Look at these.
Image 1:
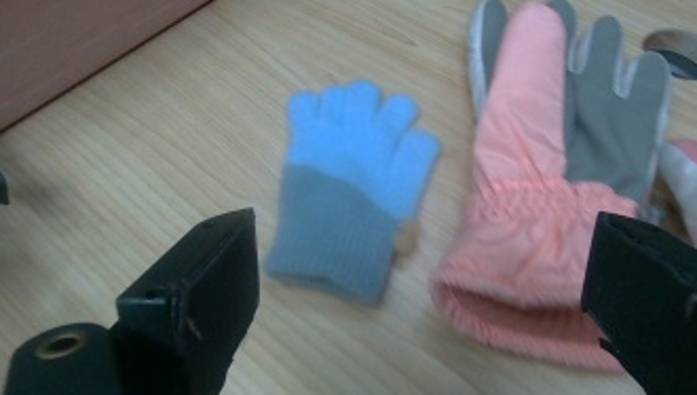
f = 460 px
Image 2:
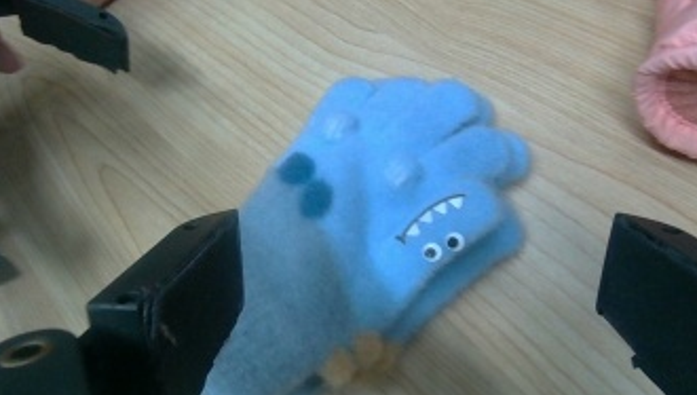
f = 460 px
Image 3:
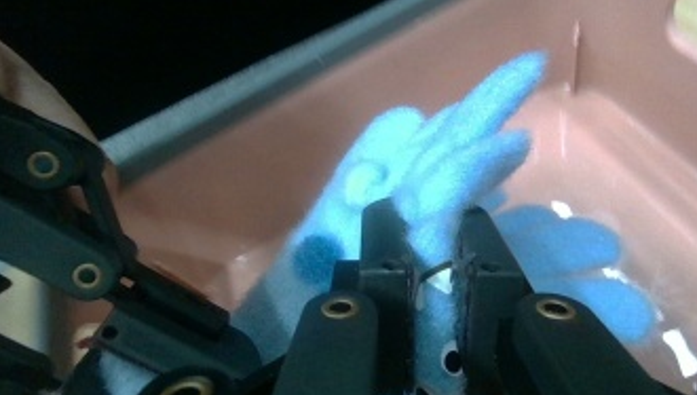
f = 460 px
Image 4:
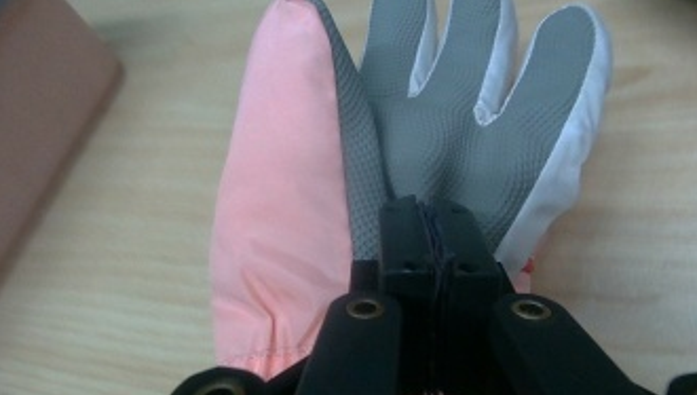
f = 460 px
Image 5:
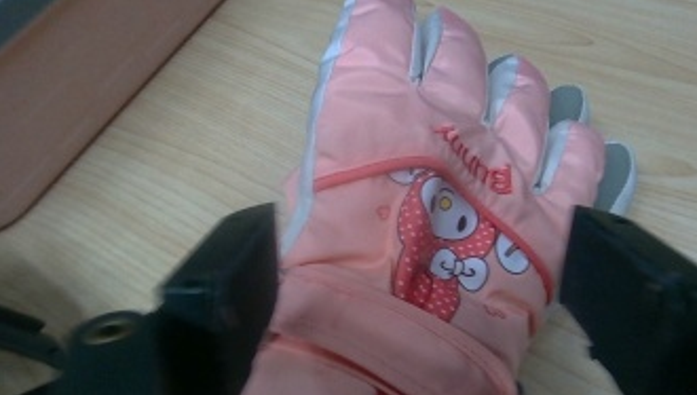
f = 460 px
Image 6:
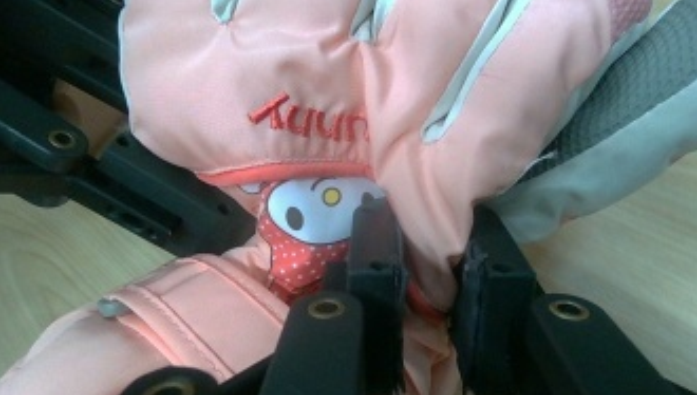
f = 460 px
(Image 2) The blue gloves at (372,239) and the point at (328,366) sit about 4.3 centimeters from each other.
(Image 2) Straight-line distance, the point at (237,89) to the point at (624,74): 16.4 centimeters.
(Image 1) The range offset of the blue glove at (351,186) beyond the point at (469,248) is 5.2 centimeters.
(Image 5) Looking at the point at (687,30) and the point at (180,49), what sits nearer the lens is the point at (687,30).
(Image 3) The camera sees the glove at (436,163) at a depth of 9.6 centimeters.
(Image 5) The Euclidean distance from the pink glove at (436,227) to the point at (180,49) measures 25.4 centimeters.
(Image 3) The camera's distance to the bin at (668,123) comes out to 20.0 centimeters.
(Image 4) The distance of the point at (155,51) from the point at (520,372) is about 33.1 centimeters.
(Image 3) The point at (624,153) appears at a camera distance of 21.2 centimeters.
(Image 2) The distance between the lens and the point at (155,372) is 6.5 centimeters.
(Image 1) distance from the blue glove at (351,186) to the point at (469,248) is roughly 7.4 centimeters
